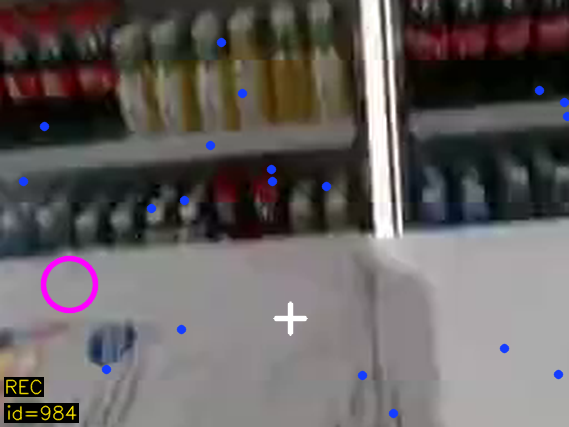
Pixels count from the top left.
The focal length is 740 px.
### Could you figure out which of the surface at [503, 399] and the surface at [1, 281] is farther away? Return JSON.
{"value": "surface at [1, 281]"}

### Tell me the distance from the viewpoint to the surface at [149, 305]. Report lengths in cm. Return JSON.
{"value_cm": 45.4}

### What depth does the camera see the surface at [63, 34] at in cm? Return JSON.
{"value_cm": 127.6}

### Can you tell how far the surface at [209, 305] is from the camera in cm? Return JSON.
{"value_cm": 44.6}

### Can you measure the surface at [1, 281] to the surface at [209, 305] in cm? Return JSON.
{"value_cm": 16.2}

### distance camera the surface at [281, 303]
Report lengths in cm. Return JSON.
{"value_cm": 43.7}

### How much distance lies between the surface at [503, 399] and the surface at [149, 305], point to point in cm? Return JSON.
{"value_cm": 22.2}

